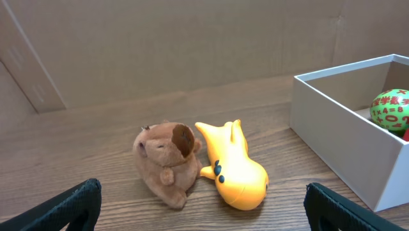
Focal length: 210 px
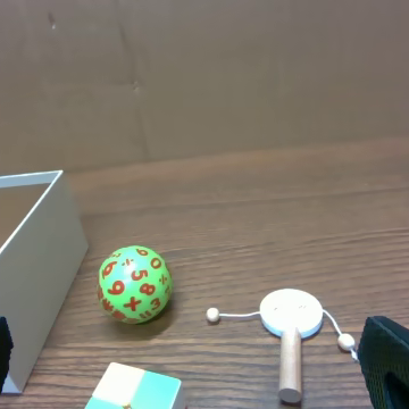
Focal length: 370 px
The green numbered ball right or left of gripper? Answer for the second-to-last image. right
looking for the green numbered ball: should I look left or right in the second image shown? left
